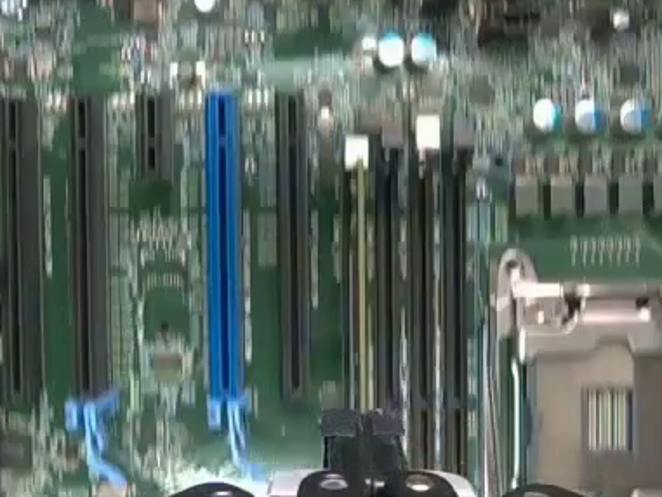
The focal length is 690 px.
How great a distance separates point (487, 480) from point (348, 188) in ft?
0.324

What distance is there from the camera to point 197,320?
210mm

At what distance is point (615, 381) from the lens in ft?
0.691

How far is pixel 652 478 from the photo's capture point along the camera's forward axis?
21.2 centimetres

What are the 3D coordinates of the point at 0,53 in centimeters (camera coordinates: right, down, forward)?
(-10.1, -6.0, 20.4)

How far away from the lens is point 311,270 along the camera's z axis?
0.209 m

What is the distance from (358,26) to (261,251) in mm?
75

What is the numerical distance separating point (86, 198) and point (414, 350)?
0.356ft

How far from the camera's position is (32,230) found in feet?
0.669

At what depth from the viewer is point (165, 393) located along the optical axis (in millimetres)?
210

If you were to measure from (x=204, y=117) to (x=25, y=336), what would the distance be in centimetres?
8.5

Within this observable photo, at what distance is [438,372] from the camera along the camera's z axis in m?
0.210

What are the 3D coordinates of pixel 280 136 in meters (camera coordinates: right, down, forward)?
(-0.015, -0.033, 0.202)

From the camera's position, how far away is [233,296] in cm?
20.3

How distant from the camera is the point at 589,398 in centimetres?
21.1

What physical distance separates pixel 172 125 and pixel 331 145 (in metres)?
0.048

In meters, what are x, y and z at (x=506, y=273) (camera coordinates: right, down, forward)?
(0.053, 0.008, 0.210)

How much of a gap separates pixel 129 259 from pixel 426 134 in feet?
0.317
